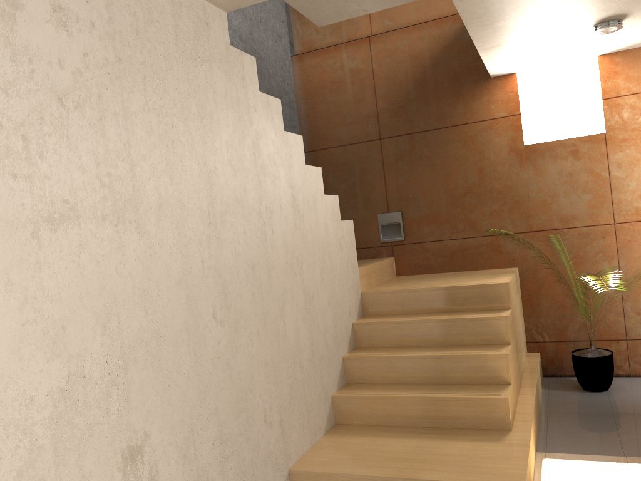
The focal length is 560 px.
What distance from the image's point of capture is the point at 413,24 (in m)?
4.96

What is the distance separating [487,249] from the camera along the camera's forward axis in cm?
473

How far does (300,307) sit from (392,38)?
291 cm

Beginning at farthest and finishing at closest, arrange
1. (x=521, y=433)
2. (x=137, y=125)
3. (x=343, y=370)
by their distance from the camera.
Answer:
(x=343, y=370)
(x=521, y=433)
(x=137, y=125)

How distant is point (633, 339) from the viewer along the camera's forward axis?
4.34 metres

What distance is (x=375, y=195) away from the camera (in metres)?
5.09

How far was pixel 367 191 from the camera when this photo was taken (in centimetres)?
511

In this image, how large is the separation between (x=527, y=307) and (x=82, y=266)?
12.5ft

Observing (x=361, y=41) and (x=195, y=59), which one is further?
(x=361, y=41)

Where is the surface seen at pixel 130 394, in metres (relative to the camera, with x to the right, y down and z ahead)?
(-0.65, 0.52, 1.89)

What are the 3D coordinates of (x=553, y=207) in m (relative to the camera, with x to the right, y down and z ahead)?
(1.89, -0.27, 4.51)

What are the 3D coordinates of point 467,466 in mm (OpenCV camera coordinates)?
(703, 1083, 2658)

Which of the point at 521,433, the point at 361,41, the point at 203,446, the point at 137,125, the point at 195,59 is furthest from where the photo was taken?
the point at 361,41

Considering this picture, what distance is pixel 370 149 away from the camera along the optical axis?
5080 millimetres

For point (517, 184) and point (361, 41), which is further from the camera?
point (361, 41)

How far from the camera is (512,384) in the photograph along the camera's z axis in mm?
3288

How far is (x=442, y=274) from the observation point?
4.76 metres

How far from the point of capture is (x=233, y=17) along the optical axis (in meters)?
4.40

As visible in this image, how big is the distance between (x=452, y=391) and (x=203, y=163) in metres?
1.96

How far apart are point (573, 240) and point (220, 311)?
322cm

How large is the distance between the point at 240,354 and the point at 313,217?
3.87ft

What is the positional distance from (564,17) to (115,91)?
8.93ft

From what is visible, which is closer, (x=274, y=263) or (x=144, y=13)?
(x=144, y=13)
